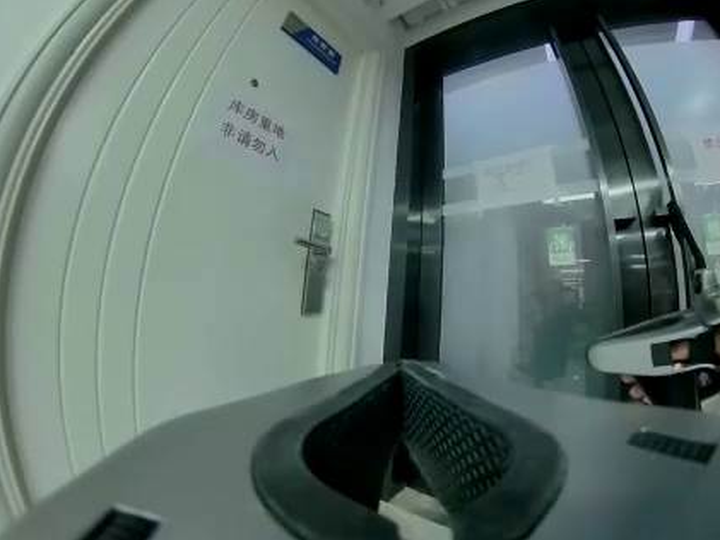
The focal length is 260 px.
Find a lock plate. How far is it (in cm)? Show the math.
Location: (313, 262)
Endpoints: (313, 209), (313, 315)
Size in the image = 315 − 209 = 106 px
Actual size ≈ 34.2 cm
Distance = focal length × actual size / size in the image = 260 × 34.2 / 106 = 83.9 cm
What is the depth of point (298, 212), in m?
0.78
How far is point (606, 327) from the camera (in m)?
0.69
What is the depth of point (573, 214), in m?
0.83
